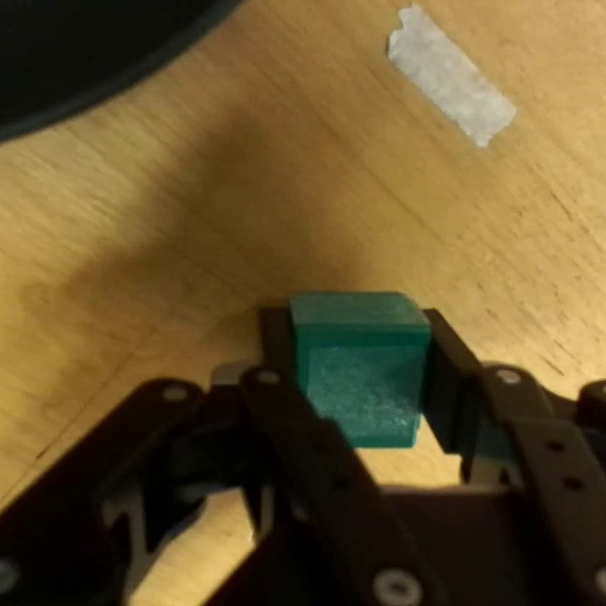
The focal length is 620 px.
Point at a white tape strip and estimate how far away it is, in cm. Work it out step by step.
Pixel: (450, 76)
Edges: (425, 95), (467, 55)
Apparent size = √((467 - 425)² + (95 - 55)²) = 58 px
Physical size ≈ 1.4 cm
Distance from the camera = focal length · physical size / apparent size = 620 · 1.4 / 58 = 15.0 cm
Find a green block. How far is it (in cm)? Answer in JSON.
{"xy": [362, 391], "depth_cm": 14.9}
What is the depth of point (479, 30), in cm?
15.6
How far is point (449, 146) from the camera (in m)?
0.167
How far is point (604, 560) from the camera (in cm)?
7.2
